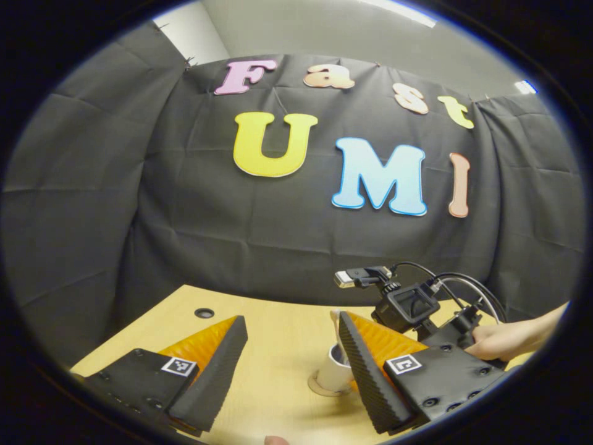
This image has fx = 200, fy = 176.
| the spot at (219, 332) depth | 105 millimetres |
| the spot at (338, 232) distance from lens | 689 millimetres |
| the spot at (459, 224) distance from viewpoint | 673 millimetres |
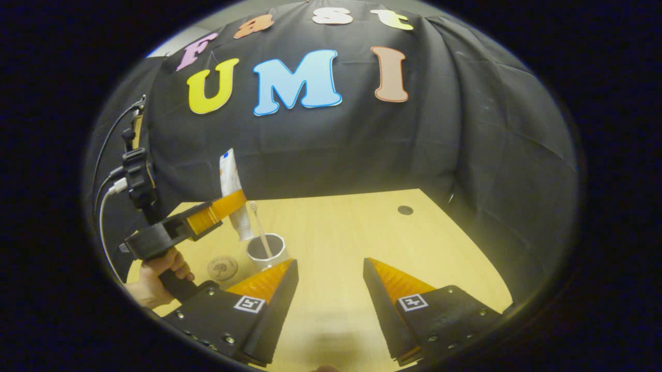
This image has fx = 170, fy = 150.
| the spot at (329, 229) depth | 446 millimetres |
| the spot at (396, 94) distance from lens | 498 millimetres |
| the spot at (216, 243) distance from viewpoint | 372 millimetres |
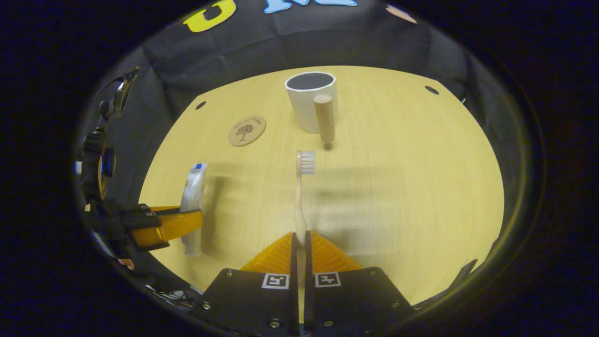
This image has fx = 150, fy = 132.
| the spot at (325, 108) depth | 154 millimetres |
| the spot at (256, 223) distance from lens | 197 millimetres |
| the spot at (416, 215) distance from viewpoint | 155 millimetres |
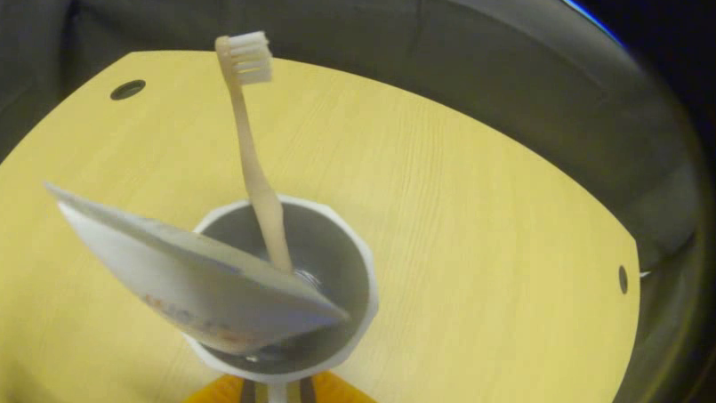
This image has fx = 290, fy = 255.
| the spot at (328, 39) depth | 425 millimetres |
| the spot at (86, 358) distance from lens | 111 millimetres |
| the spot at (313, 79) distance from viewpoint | 366 millimetres |
